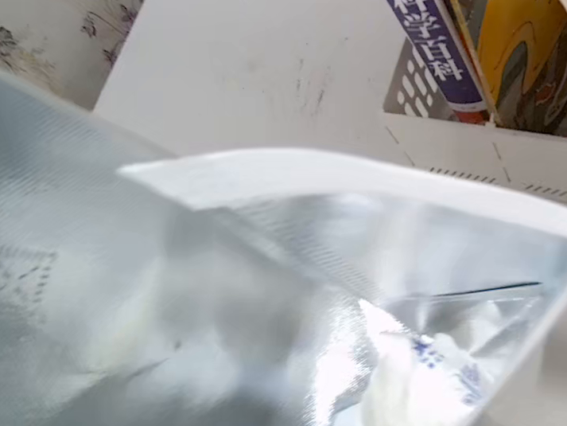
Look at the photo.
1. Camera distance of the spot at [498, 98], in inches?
I'd estimate 11.6 in.
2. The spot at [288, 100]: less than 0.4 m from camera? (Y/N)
N
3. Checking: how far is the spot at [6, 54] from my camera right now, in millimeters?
About 669 mm from the camera.
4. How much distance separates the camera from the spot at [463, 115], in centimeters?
About 35.6 cm from the camera.
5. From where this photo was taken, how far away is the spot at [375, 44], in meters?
Estimated at 0.499 m.
